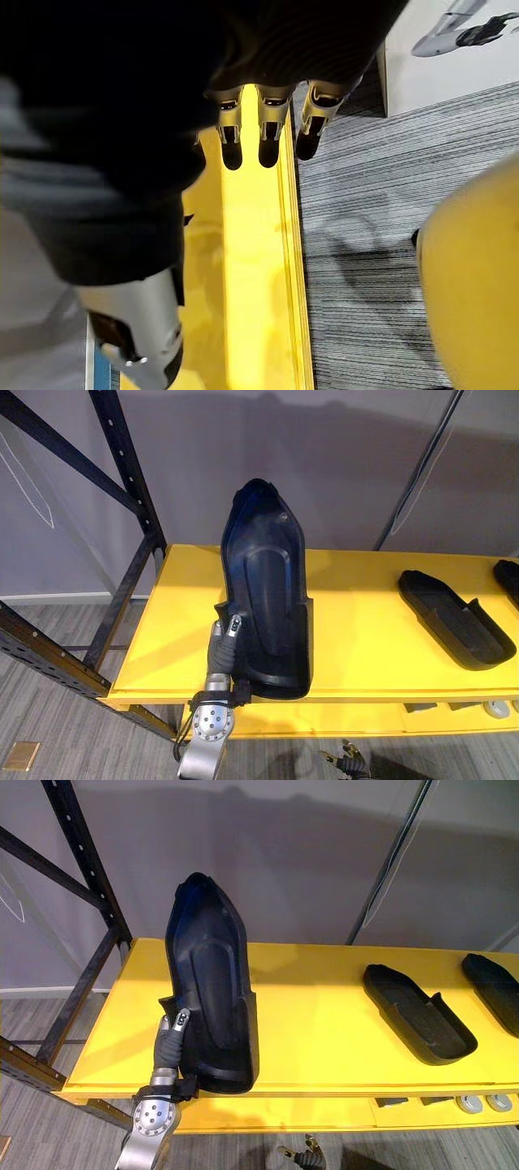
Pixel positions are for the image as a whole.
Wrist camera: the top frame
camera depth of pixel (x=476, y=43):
14 inches
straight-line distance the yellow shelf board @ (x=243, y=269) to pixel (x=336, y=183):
12 inches
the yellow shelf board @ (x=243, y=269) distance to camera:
18 inches
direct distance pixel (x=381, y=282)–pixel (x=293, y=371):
10 inches
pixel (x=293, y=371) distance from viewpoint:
16 inches
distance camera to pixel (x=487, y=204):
6 inches
